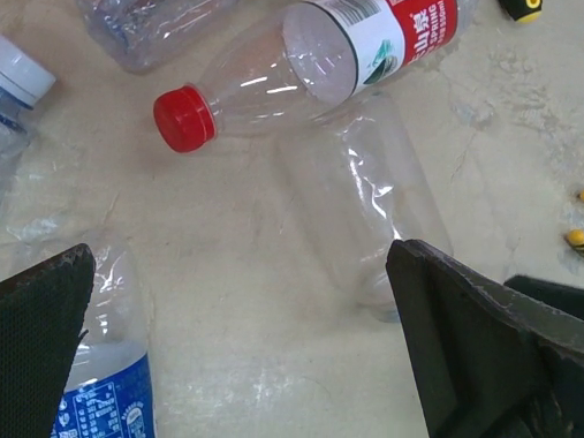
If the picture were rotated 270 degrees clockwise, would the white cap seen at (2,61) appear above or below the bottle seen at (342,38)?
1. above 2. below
2

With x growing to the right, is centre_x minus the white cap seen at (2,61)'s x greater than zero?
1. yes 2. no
1

